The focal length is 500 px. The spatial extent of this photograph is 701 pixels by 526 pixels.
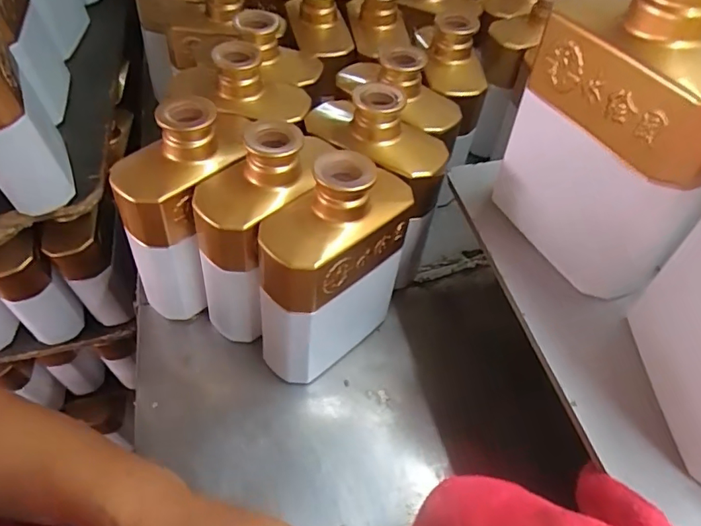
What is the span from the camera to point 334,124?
0.38m

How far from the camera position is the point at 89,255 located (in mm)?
500

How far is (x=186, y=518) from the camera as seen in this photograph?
25.5cm

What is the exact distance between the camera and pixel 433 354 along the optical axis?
0.51 m

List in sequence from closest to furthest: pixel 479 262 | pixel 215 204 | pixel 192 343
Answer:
pixel 215 204 → pixel 192 343 → pixel 479 262

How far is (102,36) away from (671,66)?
2.317 feet

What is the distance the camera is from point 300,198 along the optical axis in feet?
1.05

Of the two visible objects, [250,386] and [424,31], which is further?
[424,31]

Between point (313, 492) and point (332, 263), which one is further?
point (313, 492)

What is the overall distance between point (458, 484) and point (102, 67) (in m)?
0.71

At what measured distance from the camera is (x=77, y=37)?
0.69 metres

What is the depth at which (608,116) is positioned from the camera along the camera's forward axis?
0.25 meters

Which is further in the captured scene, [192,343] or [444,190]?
[444,190]

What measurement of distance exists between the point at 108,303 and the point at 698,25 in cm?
55.1

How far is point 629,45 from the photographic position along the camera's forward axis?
238 millimetres

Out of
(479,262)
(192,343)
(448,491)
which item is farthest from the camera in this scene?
(479,262)

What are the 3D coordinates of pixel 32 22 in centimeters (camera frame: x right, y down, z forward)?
(-32.7, -24.7, 50.3)

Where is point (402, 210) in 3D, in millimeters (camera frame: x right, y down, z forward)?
(34, -34, 331)

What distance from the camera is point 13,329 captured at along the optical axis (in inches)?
21.65

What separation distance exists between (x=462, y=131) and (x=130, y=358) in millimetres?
504

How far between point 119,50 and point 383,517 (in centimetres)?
68.6

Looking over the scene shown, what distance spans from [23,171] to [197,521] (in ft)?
1.08

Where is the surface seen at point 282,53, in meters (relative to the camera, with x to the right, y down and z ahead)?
(-0.059, -0.182, 0.436)
